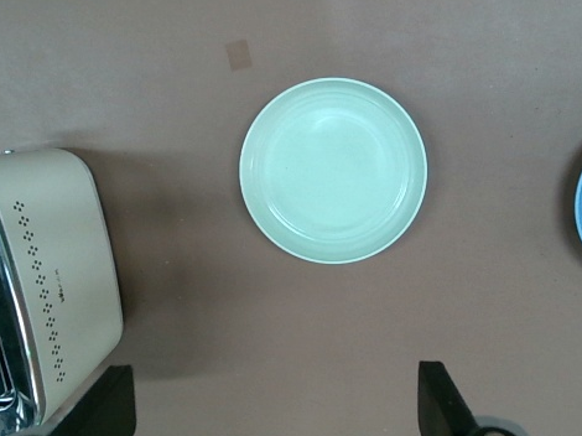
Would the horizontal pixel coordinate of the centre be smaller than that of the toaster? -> no
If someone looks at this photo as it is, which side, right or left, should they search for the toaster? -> left
